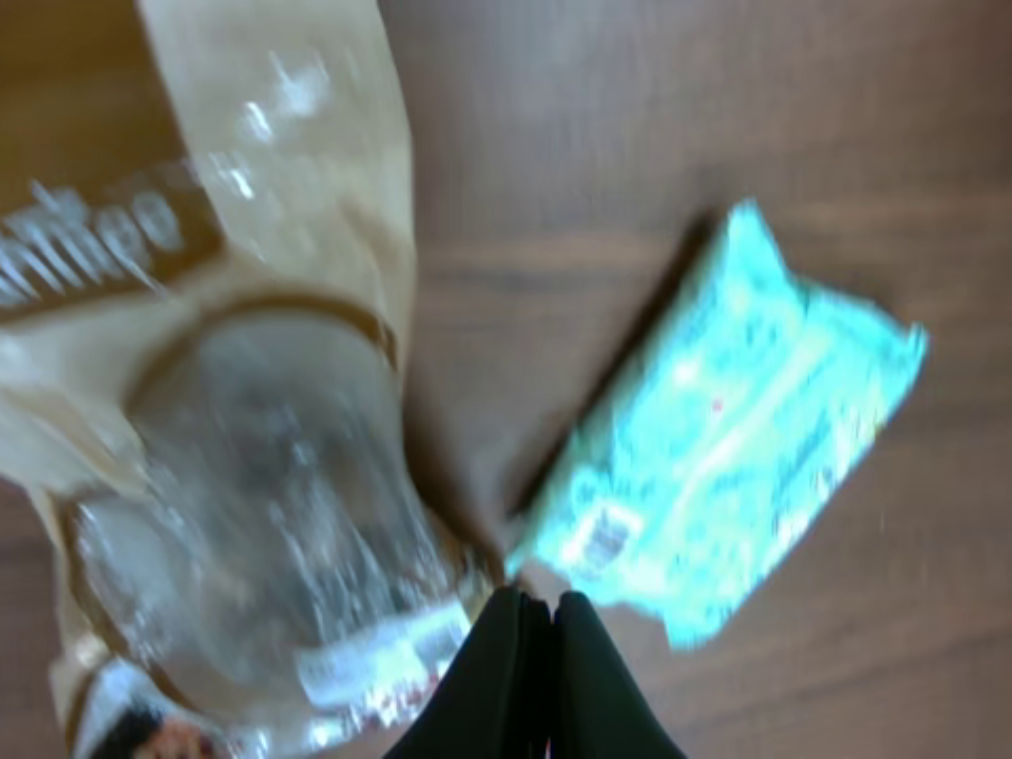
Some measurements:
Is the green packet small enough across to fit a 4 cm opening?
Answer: No
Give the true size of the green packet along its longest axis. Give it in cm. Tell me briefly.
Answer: Roughly 11.8 cm.
